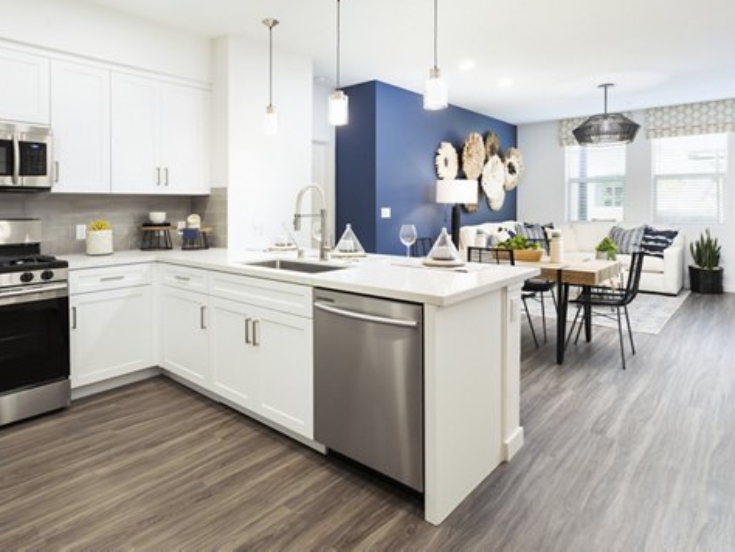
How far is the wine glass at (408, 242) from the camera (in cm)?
292.0
